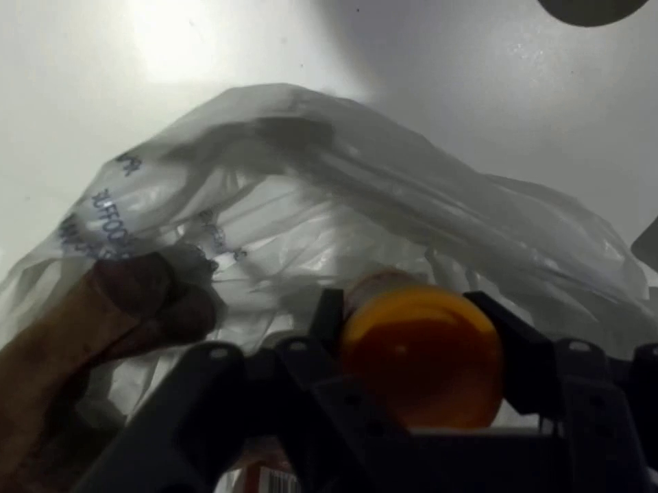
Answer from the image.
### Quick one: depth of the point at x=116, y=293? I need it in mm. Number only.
168

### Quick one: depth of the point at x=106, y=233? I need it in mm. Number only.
147

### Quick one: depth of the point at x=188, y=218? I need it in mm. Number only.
163

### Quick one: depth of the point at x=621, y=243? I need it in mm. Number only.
204

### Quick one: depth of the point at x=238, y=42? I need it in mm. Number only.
192

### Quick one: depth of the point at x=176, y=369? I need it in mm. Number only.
112

